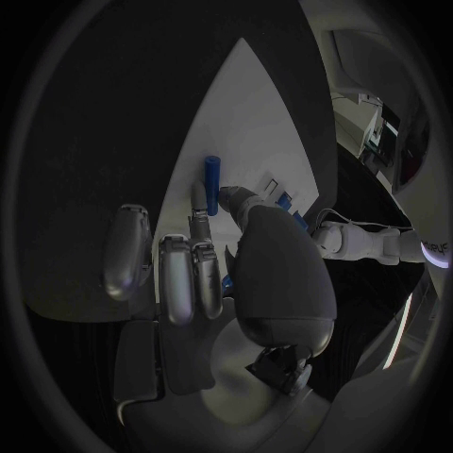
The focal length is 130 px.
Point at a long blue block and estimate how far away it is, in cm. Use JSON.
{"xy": [211, 172], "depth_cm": 11.8}
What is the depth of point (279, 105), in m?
0.110
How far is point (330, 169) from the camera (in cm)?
26.8
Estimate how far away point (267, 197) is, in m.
0.186
